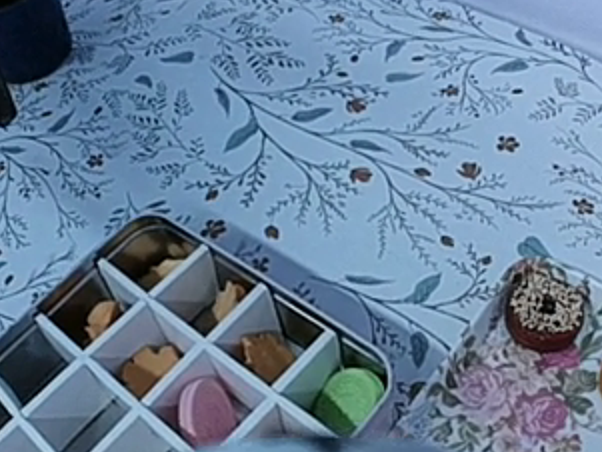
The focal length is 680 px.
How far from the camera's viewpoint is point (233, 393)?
32.6 centimetres

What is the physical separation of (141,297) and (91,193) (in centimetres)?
16.2

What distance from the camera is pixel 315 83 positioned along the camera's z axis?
533 mm

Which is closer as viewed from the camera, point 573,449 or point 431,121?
point 573,449

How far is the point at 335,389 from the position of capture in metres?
0.328

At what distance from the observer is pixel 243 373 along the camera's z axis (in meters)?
0.312

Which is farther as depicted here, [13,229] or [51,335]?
[13,229]

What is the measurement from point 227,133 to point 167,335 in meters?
0.197

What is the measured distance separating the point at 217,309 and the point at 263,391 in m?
0.071

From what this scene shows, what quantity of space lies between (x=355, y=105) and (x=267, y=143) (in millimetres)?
75

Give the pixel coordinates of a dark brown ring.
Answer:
(545,307)

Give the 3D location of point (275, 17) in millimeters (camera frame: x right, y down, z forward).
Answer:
(-23, -192, 606)

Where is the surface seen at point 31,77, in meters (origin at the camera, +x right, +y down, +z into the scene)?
(-0.248, -0.140, 0.588)

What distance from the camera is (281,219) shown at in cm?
44.1

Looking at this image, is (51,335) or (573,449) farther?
(51,335)

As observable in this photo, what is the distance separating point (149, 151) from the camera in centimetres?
50.3

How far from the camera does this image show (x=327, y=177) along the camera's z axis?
1.516ft

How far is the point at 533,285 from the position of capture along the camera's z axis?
1.191 feet
